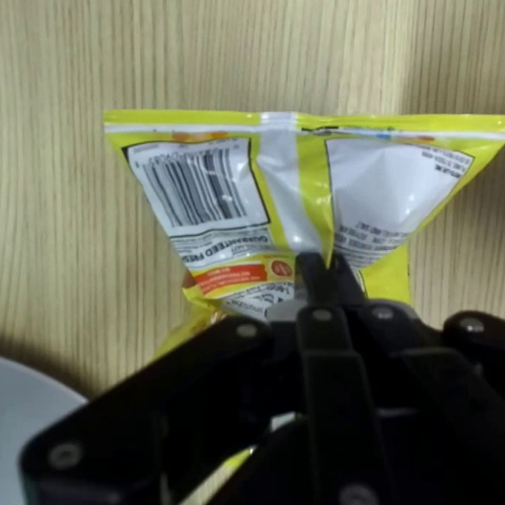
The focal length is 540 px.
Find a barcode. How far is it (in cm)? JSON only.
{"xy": [193, 188], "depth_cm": 16.1}
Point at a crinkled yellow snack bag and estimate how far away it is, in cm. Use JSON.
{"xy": [273, 185], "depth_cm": 15.8}
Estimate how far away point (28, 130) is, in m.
0.24
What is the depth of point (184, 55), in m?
0.24
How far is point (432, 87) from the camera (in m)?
0.26
